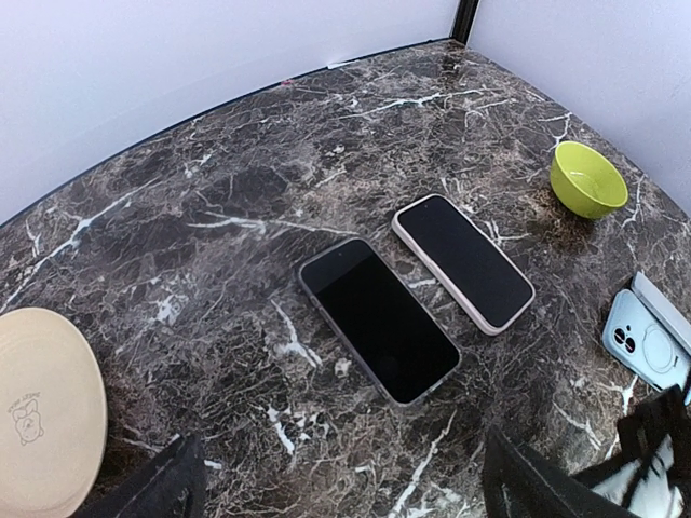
From the camera, pixel (x=284, y=163) is more distant than pixel (x=474, y=407) by 136 mm.
The range from the camera to pixel (x=183, y=154) is 410 mm.
Compared with pixel (x=588, y=473), pixel (x=180, y=284) is farther from the lens by 125 mm.
The camera sees pixel (x=73, y=431) at a depth of 227 mm.
Along the camera's viewing axis, pixel (x=46, y=90) is 306 mm out.
The distance of pixel (x=180, y=284) from pixel (x=183, y=154) is about 182 mm.
